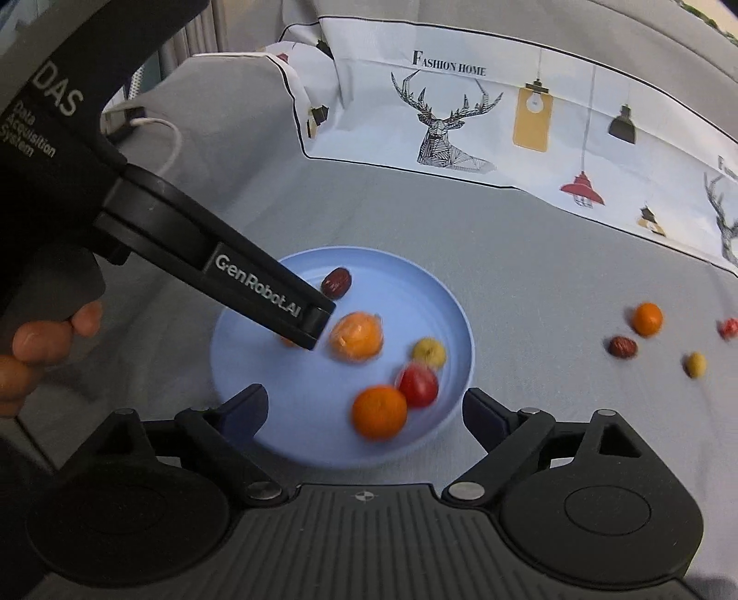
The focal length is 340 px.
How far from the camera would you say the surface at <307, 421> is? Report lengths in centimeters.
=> 23.3 centimeters.
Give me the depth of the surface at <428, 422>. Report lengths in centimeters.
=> 22.3 centimeters.
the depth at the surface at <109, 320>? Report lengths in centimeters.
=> 24.6 centimeters.
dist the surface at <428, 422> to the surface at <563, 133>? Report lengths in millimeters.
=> 526 millimeters.
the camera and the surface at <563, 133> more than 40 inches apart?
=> No.
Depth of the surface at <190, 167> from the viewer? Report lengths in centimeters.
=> 29.7 centimeters.
